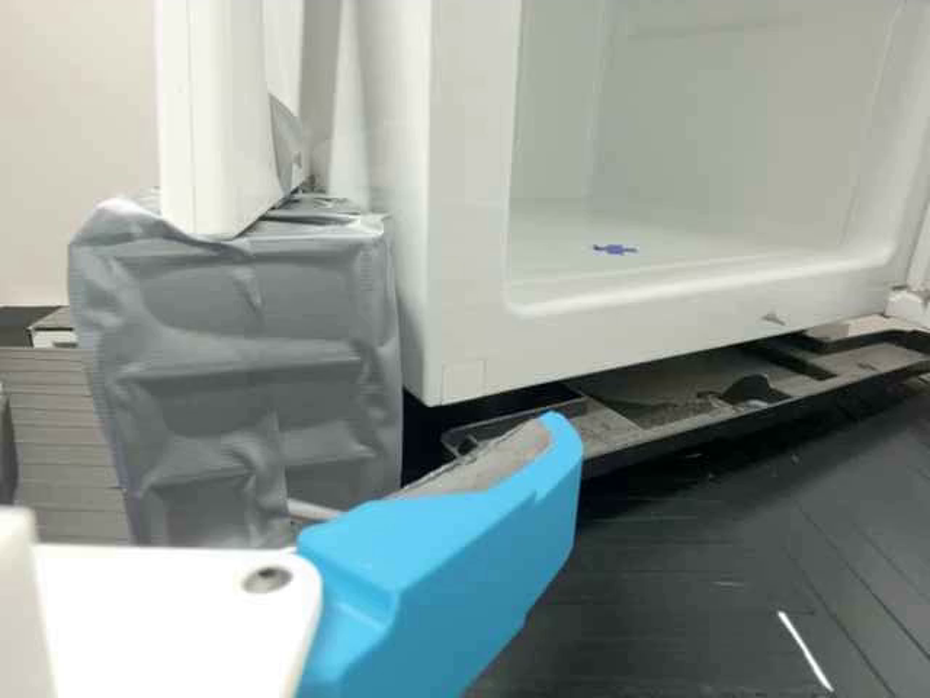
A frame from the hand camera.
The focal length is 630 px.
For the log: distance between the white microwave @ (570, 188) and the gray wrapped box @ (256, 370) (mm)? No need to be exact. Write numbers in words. Four hundred ninety-six millimetres.
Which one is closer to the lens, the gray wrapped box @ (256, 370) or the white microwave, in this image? The gray wrapped box.
